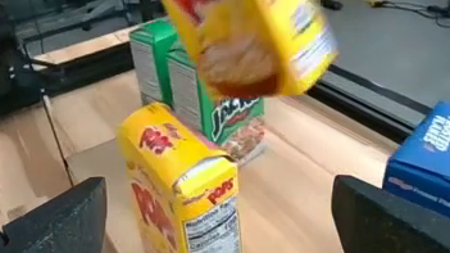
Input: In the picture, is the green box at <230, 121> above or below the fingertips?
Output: The green box at <230, 121> appears above the fingertips in the picture.
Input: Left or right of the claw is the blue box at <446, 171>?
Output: Right, no doubt.
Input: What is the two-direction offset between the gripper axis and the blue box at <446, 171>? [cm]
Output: To line the gripper up with the blue box at <446, 171> in its own frame, it should move 10.9 cm to the right and 3.4 cm down.
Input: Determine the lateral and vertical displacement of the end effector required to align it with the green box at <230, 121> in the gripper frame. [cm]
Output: To center the green box at <230, 121> on the tool axis, the gripper moves 2.5 cm to the right and 7.3 cm down.
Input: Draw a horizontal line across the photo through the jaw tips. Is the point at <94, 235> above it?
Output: No.
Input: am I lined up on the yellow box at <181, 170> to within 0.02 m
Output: No.
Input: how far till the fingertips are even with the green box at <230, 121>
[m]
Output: Still 0.247 m.
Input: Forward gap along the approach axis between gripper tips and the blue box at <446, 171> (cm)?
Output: Still 7.7 cm.
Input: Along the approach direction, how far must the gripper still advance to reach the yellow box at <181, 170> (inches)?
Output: Around 3.7 in to go.
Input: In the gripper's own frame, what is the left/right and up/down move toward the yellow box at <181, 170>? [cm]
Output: The in-plane displacement from the gripper axis to the yellow box at <181, 170> amounts to 1.5 cm to the left and 4.1 cm down.
